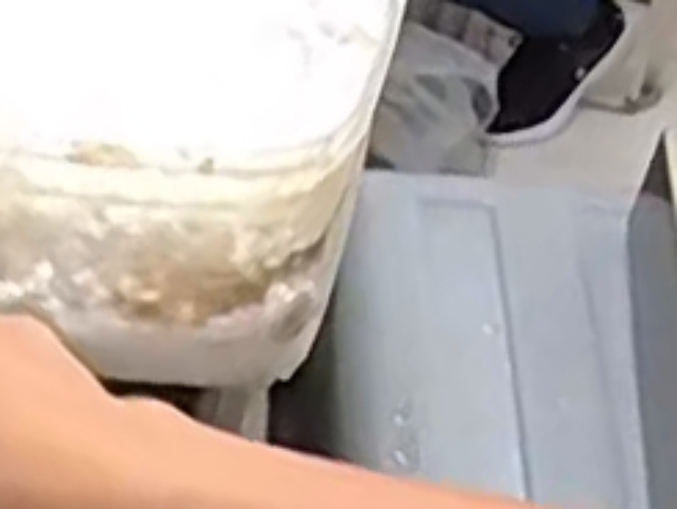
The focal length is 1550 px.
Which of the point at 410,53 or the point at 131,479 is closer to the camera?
the point at 131,479

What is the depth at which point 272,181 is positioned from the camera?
0.50m

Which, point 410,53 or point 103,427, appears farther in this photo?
point 410,53

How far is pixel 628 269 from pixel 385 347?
0.540 feet

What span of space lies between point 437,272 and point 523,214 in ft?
0.25

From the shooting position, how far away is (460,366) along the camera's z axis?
35.78 inches

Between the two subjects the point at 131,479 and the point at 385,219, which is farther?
the point at 385,219

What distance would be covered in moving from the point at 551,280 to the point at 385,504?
0.57 m

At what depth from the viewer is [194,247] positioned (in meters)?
0.52

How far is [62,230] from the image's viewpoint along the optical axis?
0.52 metres

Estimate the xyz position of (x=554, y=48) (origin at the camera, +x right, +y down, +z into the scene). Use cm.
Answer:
(25.7, -24.6, 185.2)

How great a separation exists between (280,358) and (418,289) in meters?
0.38

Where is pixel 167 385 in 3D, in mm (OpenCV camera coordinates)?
(-64, 49, 581)

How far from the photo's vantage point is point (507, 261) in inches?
38.12

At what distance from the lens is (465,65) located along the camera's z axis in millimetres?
1772

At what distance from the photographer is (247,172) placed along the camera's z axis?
49.2 cm

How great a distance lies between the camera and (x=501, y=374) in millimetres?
915

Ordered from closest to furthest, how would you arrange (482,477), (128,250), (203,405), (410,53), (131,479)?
(131,479) → (128,250) → (203,405) → (482,477) → (410,53)

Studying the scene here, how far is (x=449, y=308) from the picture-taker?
0.94 meters

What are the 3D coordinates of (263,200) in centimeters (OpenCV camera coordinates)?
(-2.4, -1.7, 50.1)

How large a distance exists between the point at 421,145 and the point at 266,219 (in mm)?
1252

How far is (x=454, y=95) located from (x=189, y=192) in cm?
128.5

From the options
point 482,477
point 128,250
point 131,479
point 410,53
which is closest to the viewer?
point 131,479
